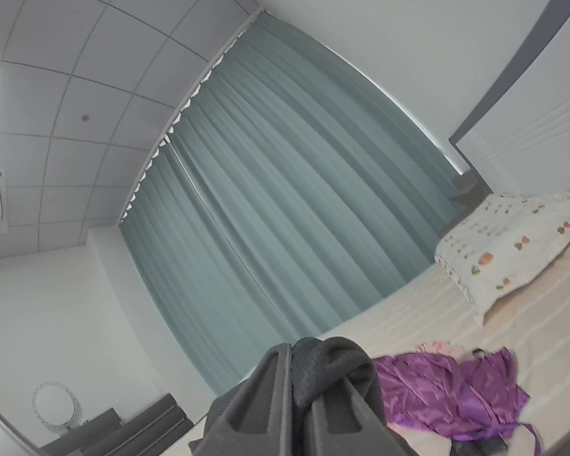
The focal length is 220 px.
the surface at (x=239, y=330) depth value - 2.03 metres
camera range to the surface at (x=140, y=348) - 2.16 metres
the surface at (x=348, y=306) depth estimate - 1.56 metres
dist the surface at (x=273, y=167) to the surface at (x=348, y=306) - 1.20 metres
